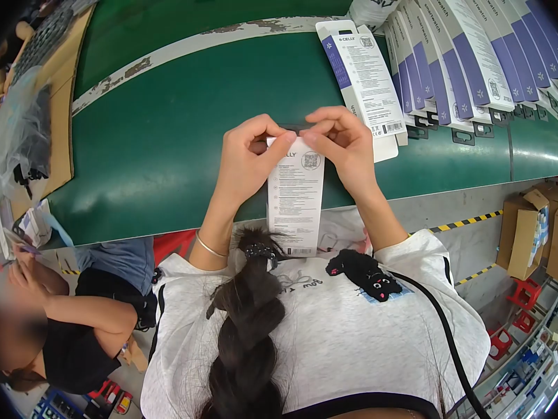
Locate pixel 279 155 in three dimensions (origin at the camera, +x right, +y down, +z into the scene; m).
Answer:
(0.001, -0.061, 0.236)

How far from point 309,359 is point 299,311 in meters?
0.05

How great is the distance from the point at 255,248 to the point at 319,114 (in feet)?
0.56

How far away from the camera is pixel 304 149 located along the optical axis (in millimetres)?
247

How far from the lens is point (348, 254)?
0.829 ft

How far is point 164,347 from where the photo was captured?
0.16 metres

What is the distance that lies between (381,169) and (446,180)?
0.496ft

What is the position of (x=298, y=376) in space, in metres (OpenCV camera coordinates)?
(0.014, 0.125, 0.125)

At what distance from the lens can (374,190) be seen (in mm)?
252

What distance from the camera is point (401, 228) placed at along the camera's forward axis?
30.6 centimetres

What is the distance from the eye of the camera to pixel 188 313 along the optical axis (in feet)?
0.72

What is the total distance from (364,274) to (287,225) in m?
0.13

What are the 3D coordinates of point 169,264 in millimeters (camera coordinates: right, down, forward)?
(-182, 89, 314)

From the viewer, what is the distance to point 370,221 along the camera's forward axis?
29.7 cm

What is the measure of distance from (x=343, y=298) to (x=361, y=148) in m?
0.16

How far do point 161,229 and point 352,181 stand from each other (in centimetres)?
31.3

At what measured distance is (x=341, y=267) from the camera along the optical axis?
0.23 metres

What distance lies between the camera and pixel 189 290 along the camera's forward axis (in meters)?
0.26
